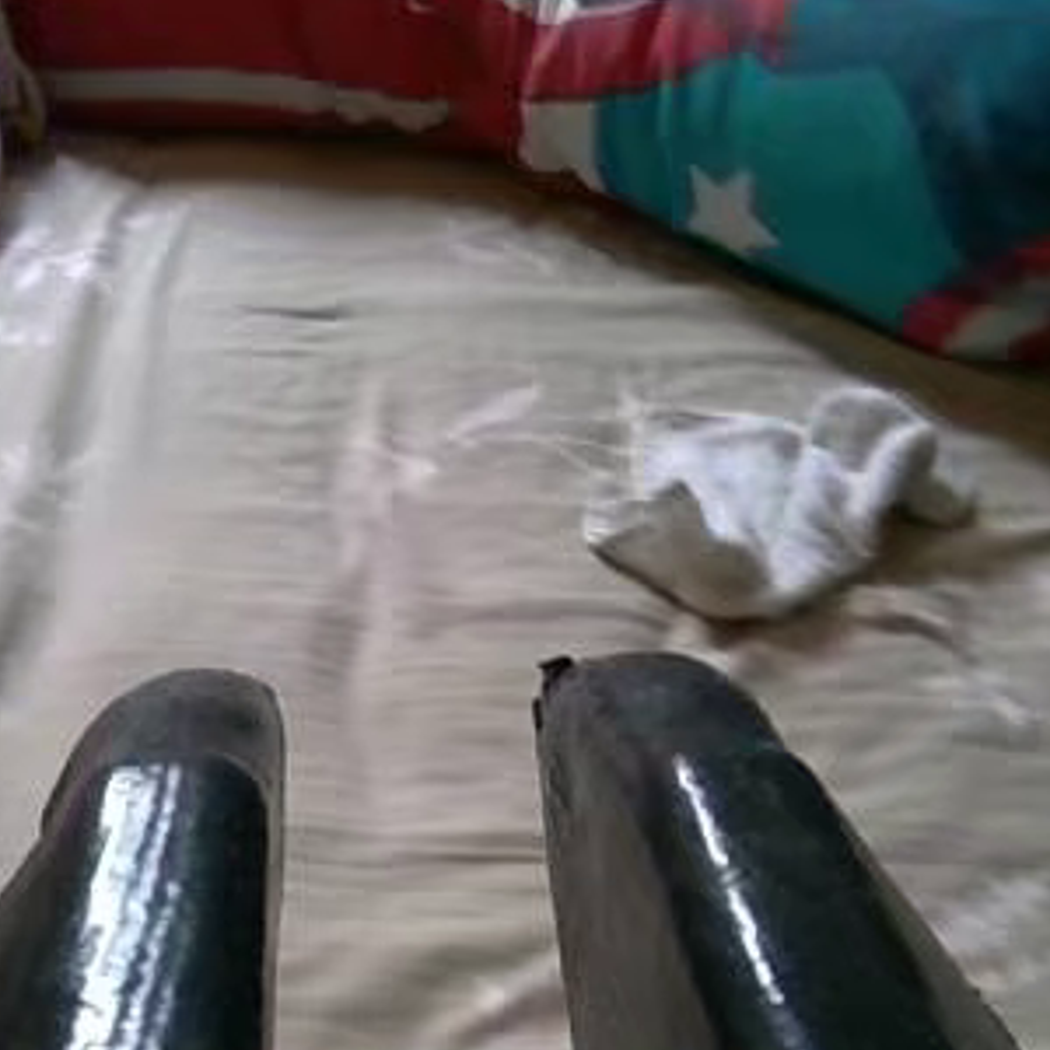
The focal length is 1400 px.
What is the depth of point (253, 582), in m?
0.672
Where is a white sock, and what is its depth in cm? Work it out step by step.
Pixel: (771, 495)
Opposite edges: (596, 554), (950, 466)
Apparent size = sqrt((950 - 596)^2 + (554 - 466)^2) = 365 px
True size: about 19.1 cm
Distance from the camera = focal length * true size / apparent size = 1400 * 19.1 / 365 = 73.3 cm
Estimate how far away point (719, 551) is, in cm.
64.7
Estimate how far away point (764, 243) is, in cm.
81.5
